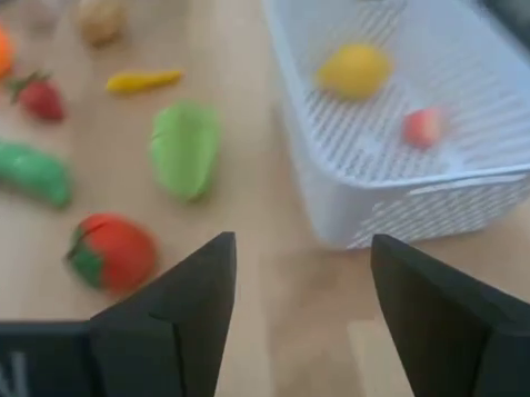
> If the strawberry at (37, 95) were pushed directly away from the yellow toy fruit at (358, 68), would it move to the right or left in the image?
left
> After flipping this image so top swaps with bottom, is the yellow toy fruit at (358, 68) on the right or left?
right
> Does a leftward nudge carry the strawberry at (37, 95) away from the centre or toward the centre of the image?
away from the centre
